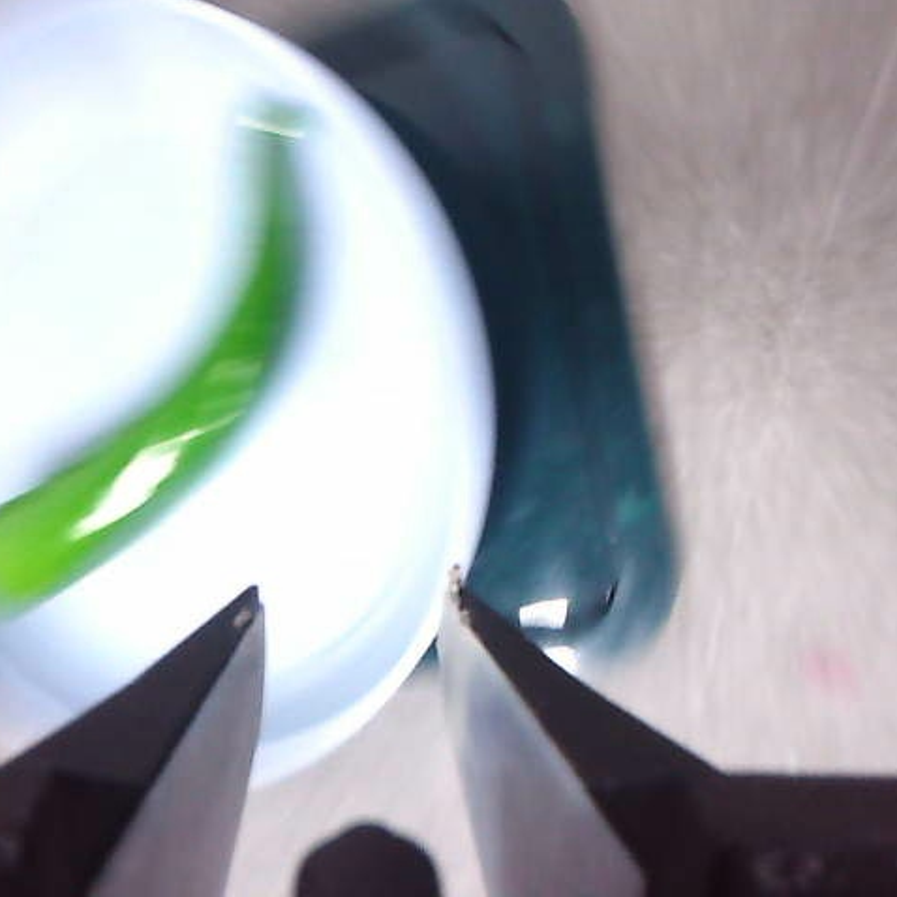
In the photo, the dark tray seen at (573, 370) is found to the right of the gripper.
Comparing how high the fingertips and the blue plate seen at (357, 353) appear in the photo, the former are lower.
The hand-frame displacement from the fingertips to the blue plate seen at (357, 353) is 0.0 centimeters left, 1.6 centimeters up and 10.2 centimeters forward.
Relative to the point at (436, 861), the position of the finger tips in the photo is higher.
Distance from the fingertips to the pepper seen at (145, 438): 11.1 centimeters.
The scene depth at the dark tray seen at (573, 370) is 19.5 centimeters.
